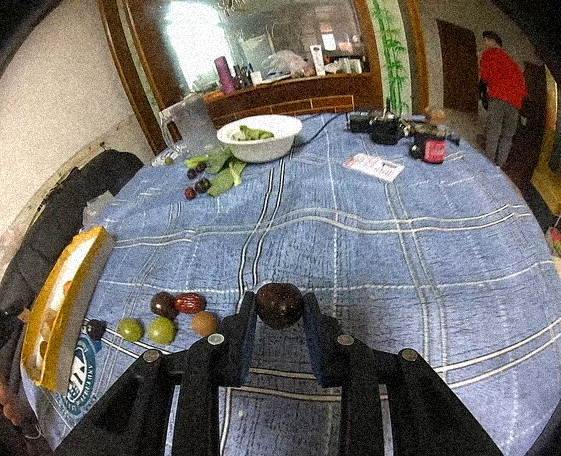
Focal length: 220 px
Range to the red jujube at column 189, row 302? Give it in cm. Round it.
18 centimeters

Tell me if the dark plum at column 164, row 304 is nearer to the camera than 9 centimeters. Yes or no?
no

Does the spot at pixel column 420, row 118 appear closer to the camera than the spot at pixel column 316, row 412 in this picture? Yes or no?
no

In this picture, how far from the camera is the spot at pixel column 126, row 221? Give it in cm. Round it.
35 centimeters

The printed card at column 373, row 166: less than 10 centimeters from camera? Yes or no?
no

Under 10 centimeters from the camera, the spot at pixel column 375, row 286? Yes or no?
no

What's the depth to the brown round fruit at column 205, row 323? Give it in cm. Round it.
16 centimeters

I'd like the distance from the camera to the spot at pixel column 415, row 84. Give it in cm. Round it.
70 centimeters

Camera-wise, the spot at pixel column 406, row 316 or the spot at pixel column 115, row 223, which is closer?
the spot at pixel column 406, row 316

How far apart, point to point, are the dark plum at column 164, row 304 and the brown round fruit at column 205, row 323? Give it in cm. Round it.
5 centimeters

